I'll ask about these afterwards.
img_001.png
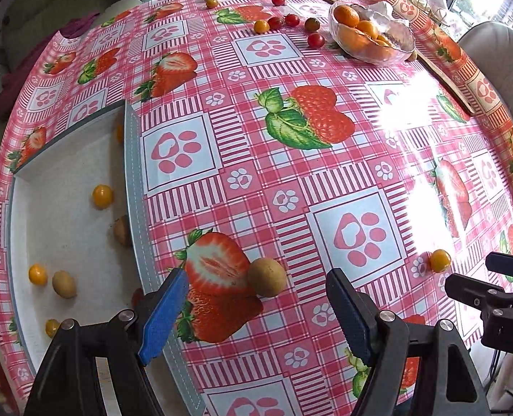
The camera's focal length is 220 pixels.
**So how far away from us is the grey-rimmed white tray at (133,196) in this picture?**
Around 149mm

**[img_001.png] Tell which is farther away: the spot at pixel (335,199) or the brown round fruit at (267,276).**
The spot at pixel (335,199)

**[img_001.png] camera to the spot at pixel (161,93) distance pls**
Around 206mm

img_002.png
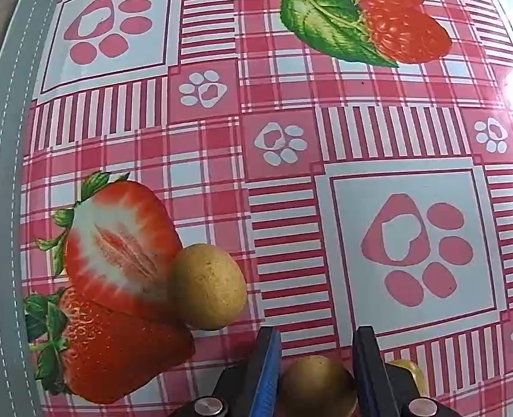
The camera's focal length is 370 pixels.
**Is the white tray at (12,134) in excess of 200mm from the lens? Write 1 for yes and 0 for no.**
0

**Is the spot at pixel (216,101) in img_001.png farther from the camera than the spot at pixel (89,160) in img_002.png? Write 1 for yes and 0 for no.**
1

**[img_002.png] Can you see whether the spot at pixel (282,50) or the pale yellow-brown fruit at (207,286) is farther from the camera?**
The spot at pixel (282,50)

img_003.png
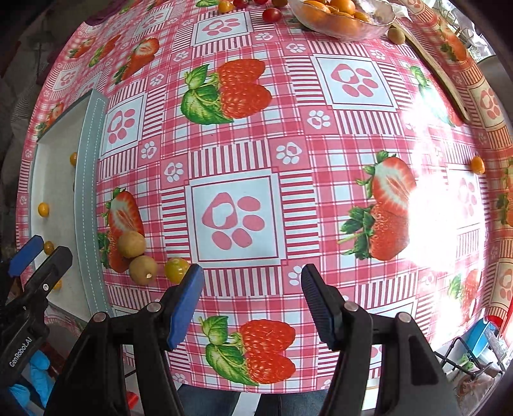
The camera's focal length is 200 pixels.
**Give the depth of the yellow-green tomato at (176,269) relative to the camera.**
Around 141mm

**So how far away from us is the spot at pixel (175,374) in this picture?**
Around 154mm

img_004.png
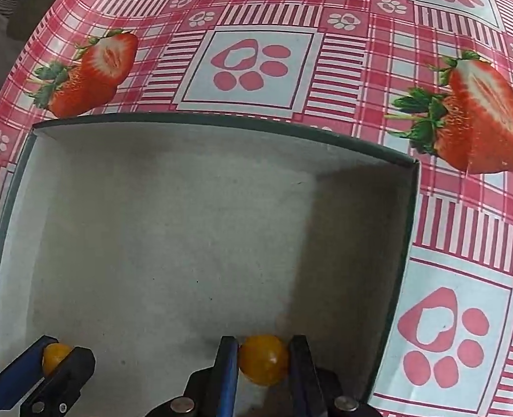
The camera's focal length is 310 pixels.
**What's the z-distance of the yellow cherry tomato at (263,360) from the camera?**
Around 101mm

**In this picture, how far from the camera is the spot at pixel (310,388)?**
Around 73mm

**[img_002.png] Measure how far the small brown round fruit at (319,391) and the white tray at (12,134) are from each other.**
Around 152mm

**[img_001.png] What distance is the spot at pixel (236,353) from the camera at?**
Around 141mm

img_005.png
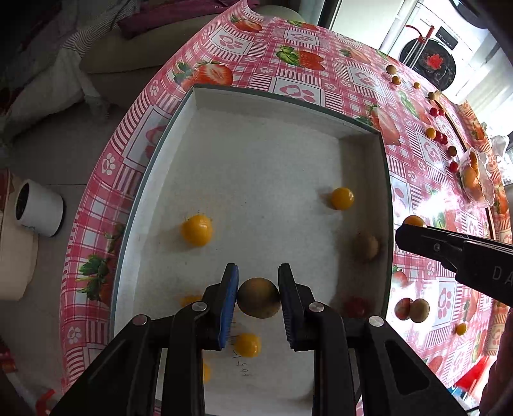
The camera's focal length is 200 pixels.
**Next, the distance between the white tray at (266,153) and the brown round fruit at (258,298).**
Around 132mm

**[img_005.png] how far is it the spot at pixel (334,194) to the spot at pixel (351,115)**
Around 139mm

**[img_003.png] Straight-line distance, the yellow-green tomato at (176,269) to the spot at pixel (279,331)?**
Around 98mm

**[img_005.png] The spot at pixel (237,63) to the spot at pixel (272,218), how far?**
Around 244mm

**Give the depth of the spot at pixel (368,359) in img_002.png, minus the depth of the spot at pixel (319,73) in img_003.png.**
-50mm

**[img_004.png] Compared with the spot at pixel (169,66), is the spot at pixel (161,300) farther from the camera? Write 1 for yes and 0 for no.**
0

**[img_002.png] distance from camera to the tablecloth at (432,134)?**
Around 141mm

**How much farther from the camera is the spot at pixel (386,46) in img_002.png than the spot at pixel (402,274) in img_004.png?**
63mm

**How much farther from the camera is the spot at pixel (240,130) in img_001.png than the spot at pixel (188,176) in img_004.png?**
40mm

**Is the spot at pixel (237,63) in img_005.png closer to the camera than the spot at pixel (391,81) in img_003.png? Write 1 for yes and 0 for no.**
0

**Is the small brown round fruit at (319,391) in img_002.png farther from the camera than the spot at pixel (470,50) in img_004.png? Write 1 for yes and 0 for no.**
0

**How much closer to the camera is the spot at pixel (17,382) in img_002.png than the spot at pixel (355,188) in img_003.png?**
31mm

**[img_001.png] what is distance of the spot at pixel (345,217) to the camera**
Around 167mm

